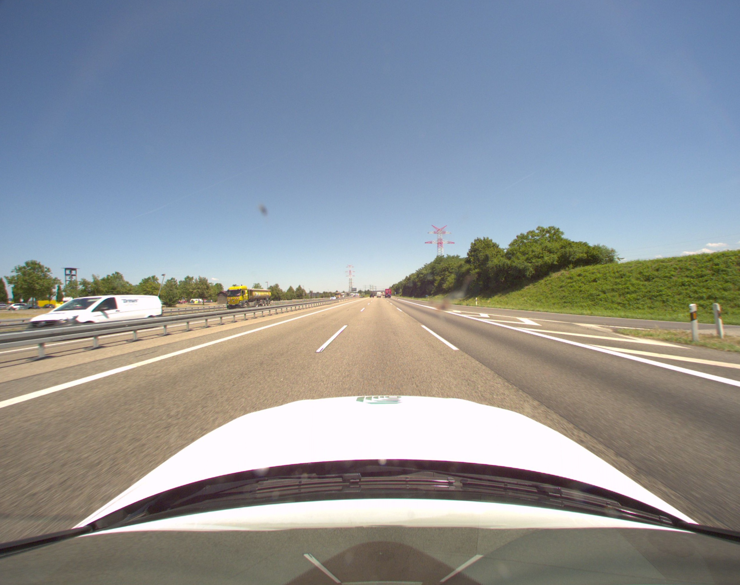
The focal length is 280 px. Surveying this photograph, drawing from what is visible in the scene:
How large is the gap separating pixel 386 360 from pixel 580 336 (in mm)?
7583

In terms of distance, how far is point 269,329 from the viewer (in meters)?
12.5

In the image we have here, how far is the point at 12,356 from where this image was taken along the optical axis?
25.3 feet

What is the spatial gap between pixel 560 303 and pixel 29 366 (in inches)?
1258

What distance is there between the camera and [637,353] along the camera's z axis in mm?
6854

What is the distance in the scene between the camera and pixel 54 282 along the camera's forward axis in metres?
56.6

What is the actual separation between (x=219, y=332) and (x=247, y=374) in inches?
295

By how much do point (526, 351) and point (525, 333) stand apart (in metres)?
3.67

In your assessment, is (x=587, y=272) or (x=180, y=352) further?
(x=587, y=272)

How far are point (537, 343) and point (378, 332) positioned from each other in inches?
222

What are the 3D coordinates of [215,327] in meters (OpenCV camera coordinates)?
(-7.95, 1.80, 13.81)

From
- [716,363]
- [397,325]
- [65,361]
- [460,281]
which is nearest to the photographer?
[716,363]

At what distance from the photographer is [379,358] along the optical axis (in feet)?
22.0

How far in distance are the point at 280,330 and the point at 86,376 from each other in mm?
6916

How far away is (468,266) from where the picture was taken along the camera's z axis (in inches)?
1990

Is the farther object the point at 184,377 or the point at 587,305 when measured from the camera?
the point at 587,305

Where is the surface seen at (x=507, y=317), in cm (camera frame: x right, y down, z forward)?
(853, 169, 1786)

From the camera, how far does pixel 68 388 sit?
4606mm

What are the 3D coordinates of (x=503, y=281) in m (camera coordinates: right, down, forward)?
(17.70, -1.24, 38.10)

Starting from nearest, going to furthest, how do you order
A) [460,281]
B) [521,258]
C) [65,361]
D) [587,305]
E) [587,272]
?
[65,361]
[587,305]
[587,272]
[521,258]
[460,281]

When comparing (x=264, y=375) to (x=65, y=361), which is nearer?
(x=264, y=375)

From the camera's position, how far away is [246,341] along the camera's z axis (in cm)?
922

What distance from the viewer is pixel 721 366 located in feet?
18.3
